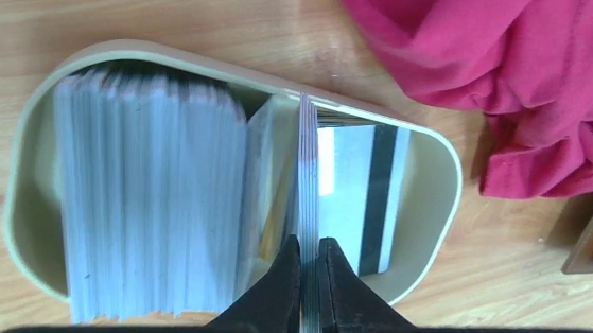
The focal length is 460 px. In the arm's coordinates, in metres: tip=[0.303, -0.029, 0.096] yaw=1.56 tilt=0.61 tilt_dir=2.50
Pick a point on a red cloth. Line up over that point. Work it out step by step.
Red cloth: pixel (512, 12)
Where the gripper would land: (278, 191)
Error right in the picture ≈ 0.084 m
Error up in the picture ≈ 0.069 m
Picture right, in the arm's axes = (cos(yaw), sin(yaw)) = (cos(1.56), sin(1.56)) = (0.011, 1.000)
Picture up, in the arm's axes = (-sin(yaw), cos(yaw)) = (-1.000, 0.011)
Move = error right × picture right + error up × picture up = 0.084 × (0.011, 1.000) + 0.069 × (-1.000, 0.011) = (-0.068, 0.085) m
Goal = tip + move = (0.303, -0.029) + (-0.068, 0.085) = (0.235, 0.056) m
Length of the move = √((-0.068)² + 0.085²) = 0.109 m
Lined up before the move (within 0.02 m)? 0.109 ≥ 0.02, so no
